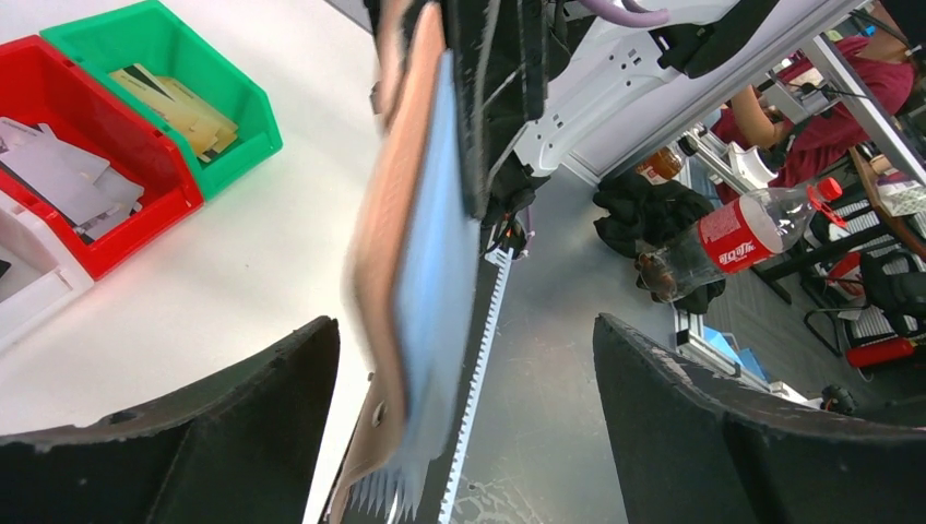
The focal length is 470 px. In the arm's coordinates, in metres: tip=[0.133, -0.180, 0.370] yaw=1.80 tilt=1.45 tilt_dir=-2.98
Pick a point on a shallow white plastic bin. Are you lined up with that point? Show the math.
Shallow white plastic bin: pixel (46, 278)
Spot straight below the gripper: (260, 468)
Offset right in the image ≈ -0.189 m
Offset up in the image ≈ 0.115 m
Image right, in the arm's axes = (cos(yaw), sin(yaw)) = (cos(1.80), sin(1.80)) = (-0.227, 0.974)
Image up, in the arm's axes = (-sin(yaw), cos(yaw)) = (-0.974, -0.227)
Move = offset right × image right + offset up × image up = -0.189 × (-0.227, 0.974) + 0.115 × (-0.974, -0.227) = (-0.069, -0.210) m
New position = tip + move = (0.133, -0.180) + (-0.069, -0.210) = (0.064, -0.390) m
Length of the move = √((-0.069)² + (-0.210)²) = 0.221 m
Lined up (within 0.02 m)? 0.221 ≥ 0.02, so no
